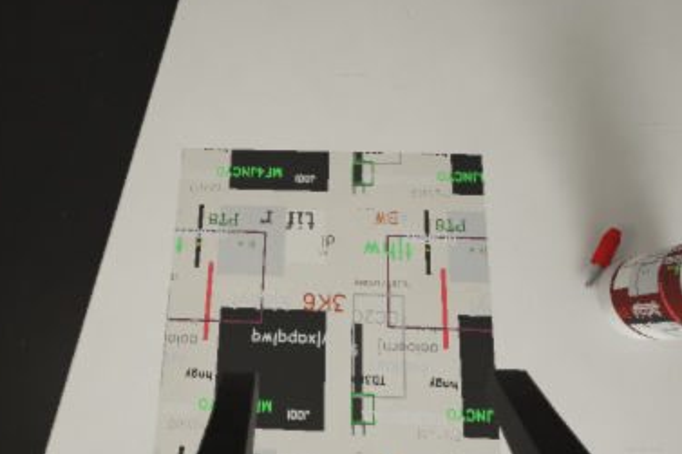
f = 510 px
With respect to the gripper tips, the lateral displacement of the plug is 7.2 inches right.
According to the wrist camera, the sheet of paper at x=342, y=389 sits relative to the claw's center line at 6.7 inches down.
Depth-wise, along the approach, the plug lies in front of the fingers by 9.1 inches.
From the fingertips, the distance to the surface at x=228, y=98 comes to 12.6 inches.
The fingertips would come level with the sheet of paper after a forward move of 7.6 inches.
